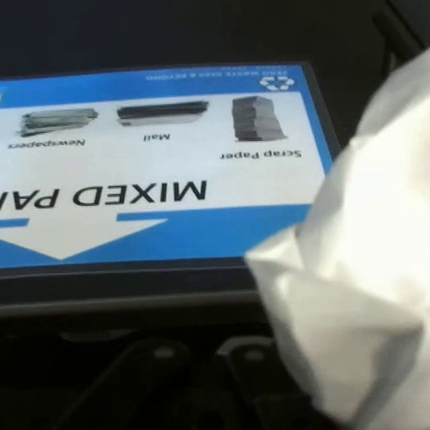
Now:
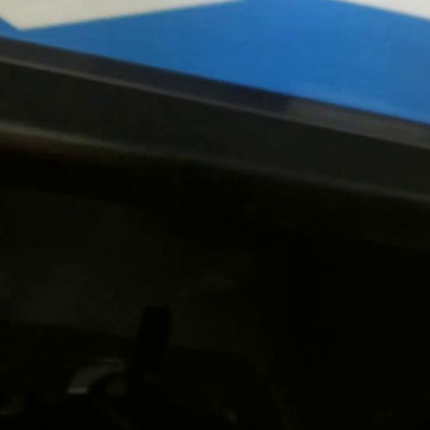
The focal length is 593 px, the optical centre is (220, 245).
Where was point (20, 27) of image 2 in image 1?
[60, 258]
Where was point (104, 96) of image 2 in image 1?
[104, 280]
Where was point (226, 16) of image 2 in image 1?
[160, 229]
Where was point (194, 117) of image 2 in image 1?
[148, 279]
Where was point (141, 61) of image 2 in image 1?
[120, 260]
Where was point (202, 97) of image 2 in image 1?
[151, 269]
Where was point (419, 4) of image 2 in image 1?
[264, 199]
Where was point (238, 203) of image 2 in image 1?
[178, 316]
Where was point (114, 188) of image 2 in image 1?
[116, 322]
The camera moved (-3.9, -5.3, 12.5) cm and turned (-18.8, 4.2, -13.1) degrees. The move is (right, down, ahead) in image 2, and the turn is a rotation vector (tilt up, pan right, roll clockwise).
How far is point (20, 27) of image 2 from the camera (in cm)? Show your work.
In image 1: (60, 258)
Lens distortion: small
With the camera's turn undone = (60, 258) rotated by (18.8, -4.2, 13.1) degrees = (26, 11)
Disparity in y = 11 - 27 = -16 px
Pixels from centre = 11 - 245 = -234 px
Depth = (focal length * move down - pixels from centre * move ahead) / disparity = (593 * (-5.3) - (-234) * 12.5) / (-16) = (-3142.9 - (-2925)) / (-16) = -217.9 / (-16) = 13.6 cm
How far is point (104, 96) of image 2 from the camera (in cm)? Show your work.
In image 1: (104, 280)
Lens distortion: small
With the camera's turn undone = (104, 280) rotated by (18.8, -4.2, 13.1) degrees = (70, 47)
Disparity in y = 47 - 96 = -49 px
Pixels from centre = 47 - 245 = -198 px
Depth = (focal length * move down - pixels from centre * move ahead) / disparity = (593 * (-5.3) - (-198) * 12.5) / (-49) = (-3142.9 - (-2475)) / (-49) = -667.9 / (-49) = 13.6 cm
